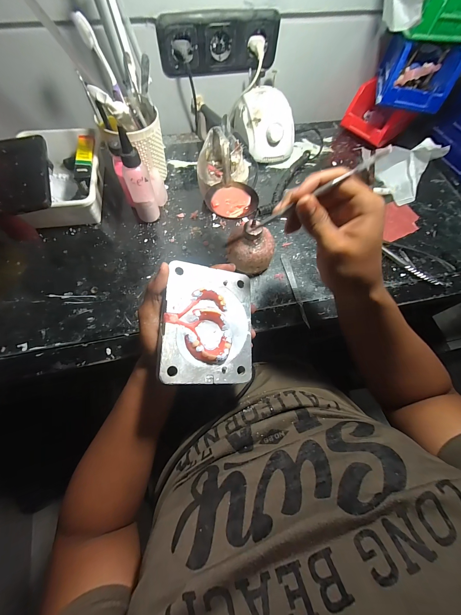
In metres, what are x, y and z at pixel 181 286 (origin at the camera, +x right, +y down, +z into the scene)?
(-0.057, -0.025, 0.281)

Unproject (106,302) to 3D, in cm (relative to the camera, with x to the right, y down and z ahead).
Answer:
(-19.1, -0.7, 37.0)

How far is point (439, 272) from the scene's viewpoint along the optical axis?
1.374ft

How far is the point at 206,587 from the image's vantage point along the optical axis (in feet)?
0.561

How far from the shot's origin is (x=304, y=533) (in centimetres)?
18.4

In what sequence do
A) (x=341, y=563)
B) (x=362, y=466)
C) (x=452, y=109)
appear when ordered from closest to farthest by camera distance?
(x=341, y=563) < (x=362, y=466) < (x=452, y=109)

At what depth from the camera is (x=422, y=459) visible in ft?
0.768

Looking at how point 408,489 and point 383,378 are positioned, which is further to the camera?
point 383,378

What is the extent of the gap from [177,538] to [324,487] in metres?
0.138

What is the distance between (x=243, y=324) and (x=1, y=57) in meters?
0.599

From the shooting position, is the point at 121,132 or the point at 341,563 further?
the point at 121,132

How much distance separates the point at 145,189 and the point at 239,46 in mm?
345

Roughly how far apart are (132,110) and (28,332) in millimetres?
347

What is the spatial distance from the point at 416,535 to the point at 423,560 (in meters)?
0.014

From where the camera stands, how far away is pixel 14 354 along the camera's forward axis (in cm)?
33.5

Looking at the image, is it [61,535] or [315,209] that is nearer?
[315,209]

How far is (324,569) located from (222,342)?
7.89 inches

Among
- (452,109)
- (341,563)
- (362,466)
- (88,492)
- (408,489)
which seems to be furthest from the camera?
(452,109)

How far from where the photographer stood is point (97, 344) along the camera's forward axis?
34.6cm

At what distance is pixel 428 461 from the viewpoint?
0.232 metres

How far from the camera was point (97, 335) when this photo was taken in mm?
350

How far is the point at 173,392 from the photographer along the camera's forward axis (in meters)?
0.333

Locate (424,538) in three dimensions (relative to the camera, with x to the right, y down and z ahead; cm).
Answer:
(13.9, 16.5, 17.2)
